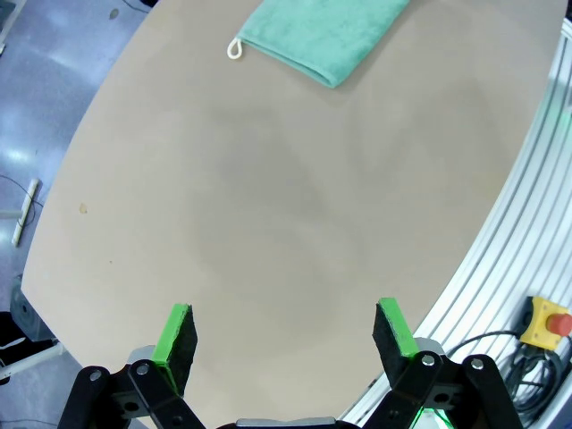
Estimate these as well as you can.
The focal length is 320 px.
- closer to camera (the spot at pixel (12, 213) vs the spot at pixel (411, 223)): The spot at pixel (411, 223)
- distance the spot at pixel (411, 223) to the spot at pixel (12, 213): 2.11 m
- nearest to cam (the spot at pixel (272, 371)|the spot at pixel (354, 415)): The spot at pixel (272, 371)
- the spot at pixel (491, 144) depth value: 0.34 m
